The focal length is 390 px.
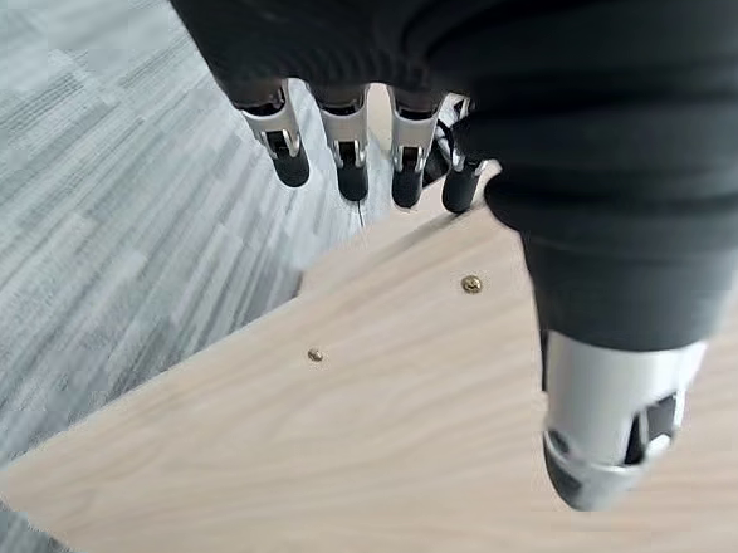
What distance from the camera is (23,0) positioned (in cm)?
85.5

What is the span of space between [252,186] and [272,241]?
0.592 feet

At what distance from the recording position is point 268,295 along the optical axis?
3.354 ft

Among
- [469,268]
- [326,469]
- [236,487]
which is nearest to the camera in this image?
[469,268]

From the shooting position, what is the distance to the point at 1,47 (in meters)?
0.773

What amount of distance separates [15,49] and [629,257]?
1.127 metres

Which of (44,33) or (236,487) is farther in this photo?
(44,33)

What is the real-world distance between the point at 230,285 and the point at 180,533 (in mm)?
649

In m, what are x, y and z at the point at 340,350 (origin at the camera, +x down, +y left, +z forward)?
(0.036, 0.014, 0.188)

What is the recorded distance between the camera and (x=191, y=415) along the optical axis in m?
0.247

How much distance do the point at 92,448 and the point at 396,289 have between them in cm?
28.6

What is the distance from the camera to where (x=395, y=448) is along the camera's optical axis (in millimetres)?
214

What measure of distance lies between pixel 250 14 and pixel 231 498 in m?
0.313

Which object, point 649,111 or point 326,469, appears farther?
point 326,469

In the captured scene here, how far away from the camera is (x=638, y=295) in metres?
0.061

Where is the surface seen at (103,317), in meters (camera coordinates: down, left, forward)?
(0.072, 0.463, 0.694)

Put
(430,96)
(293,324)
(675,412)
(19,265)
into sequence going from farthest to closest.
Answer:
(19,265)
(293,324)
(430,96)
(675,412)

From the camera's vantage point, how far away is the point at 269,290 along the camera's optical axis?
1.034 m

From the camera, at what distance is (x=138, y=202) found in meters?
0.853

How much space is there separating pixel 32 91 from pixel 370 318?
37.90 inches

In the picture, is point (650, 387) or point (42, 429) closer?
point (650, 387)

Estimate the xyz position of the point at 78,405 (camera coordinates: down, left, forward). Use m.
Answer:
(0.199, 0.447, 0.607)

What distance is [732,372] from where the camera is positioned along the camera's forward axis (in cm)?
16.0
